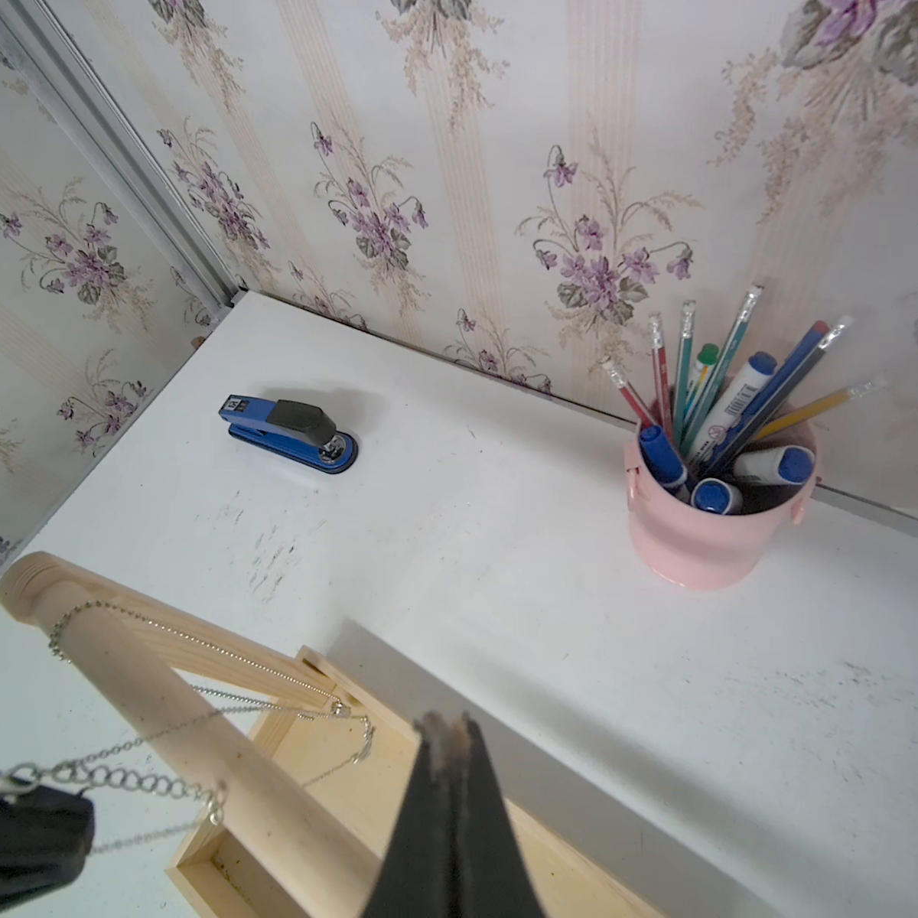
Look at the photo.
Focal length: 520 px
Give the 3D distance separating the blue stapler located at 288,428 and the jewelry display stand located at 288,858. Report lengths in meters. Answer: 0.37 m.
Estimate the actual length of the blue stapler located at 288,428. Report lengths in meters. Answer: 0.15 m.
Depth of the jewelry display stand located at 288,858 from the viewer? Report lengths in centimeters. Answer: 13 cm.
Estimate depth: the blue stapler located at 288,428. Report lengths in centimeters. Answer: 47 cm.
